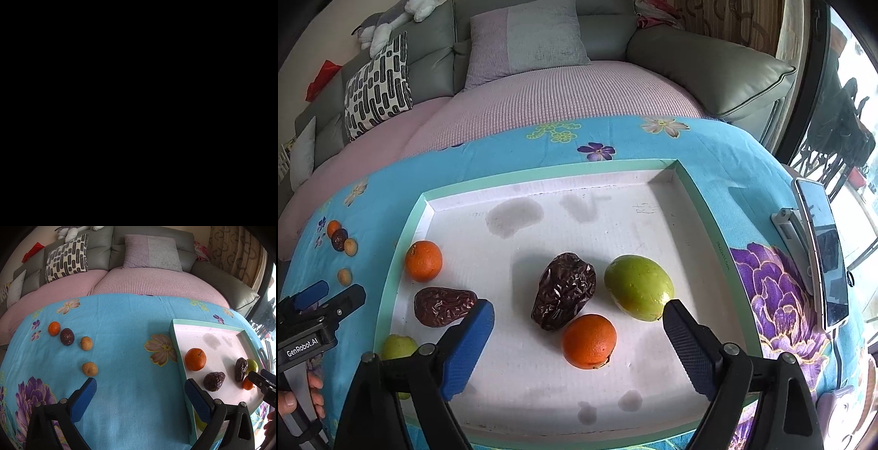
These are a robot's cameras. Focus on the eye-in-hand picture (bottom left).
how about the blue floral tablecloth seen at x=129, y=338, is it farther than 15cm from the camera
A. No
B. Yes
B. Yes
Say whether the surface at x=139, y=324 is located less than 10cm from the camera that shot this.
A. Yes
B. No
B. No
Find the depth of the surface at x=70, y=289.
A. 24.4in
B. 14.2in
B. 14.2in
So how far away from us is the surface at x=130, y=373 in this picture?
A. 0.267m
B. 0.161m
B. 0.161m
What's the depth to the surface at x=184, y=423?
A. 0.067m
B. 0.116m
B. 0.116m
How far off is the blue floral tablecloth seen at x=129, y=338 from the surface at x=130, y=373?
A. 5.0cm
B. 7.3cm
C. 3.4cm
B. 7.3cm
